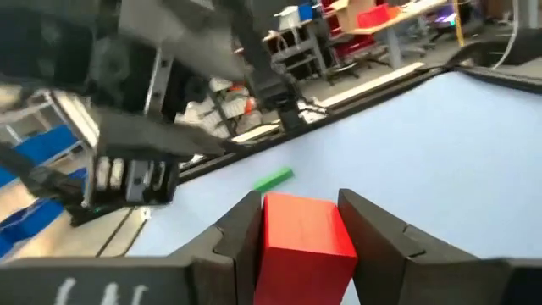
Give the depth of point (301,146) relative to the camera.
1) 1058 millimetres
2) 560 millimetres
2
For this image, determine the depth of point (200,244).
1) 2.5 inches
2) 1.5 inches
1
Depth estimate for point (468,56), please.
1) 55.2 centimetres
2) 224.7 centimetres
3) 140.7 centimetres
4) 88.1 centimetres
1
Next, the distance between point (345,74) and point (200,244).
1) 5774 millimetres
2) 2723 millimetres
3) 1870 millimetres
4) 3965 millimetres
4
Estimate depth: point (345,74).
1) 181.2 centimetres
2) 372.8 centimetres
2
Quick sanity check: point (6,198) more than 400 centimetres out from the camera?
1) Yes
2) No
2
